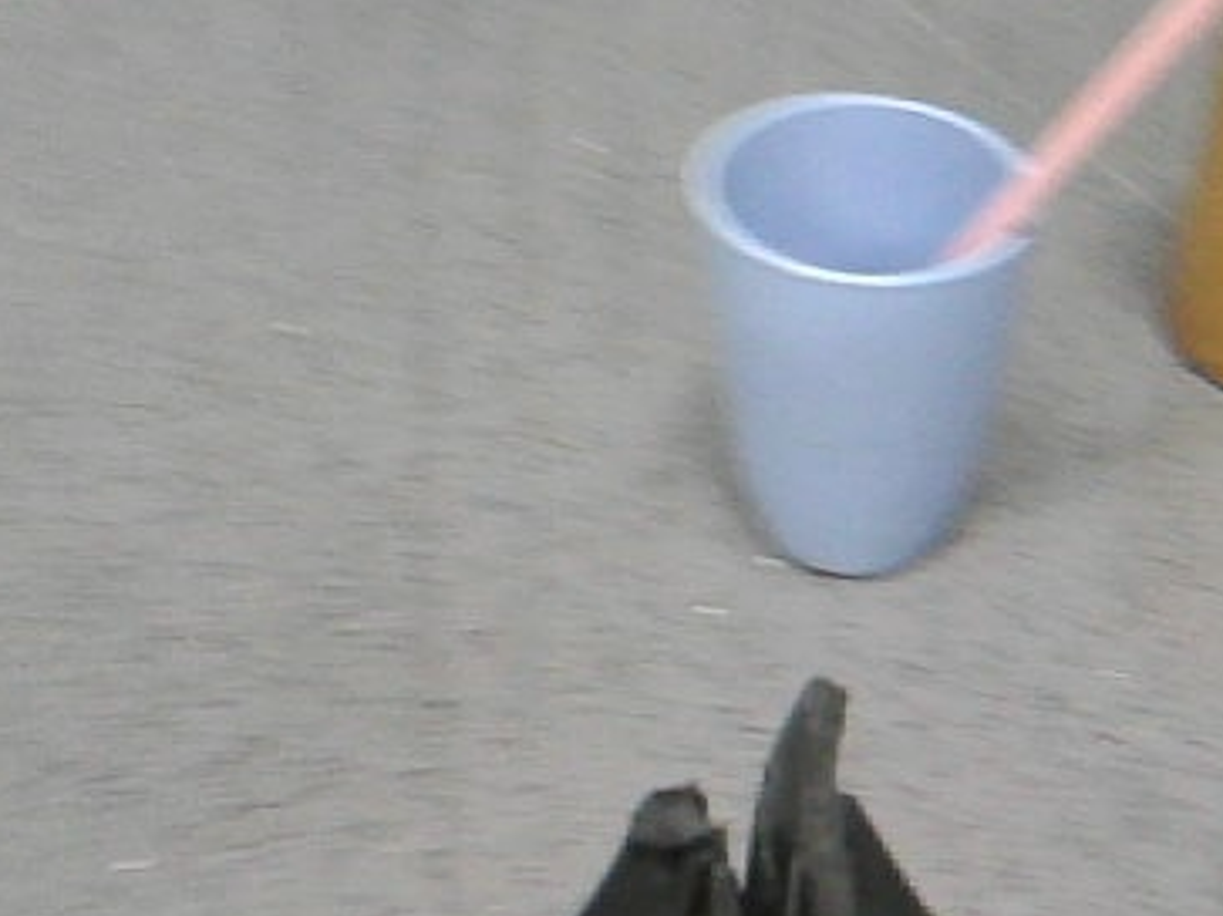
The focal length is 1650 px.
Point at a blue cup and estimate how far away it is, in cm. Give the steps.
Position in the image: (827, 197)
Edges: (846, 96), (883, 569)
Size in pixels = √((883 - 846)² + (569 - 96)²) = 474 px
Actual size ≈ 12.0 cm
Distance from the camera = focal length · actual size / size in pixels = 1650 · 12.0 / 474 = 41.8 cm
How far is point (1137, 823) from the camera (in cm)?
38.5
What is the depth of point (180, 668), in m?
0.414
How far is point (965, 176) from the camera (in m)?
0.407
